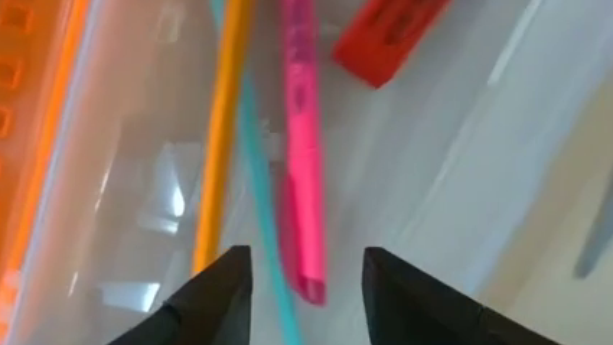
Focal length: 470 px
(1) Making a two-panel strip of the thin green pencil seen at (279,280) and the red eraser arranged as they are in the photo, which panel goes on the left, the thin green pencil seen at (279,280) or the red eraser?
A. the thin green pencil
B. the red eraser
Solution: A
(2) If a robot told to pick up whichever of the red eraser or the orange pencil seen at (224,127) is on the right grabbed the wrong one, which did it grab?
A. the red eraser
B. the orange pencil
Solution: B
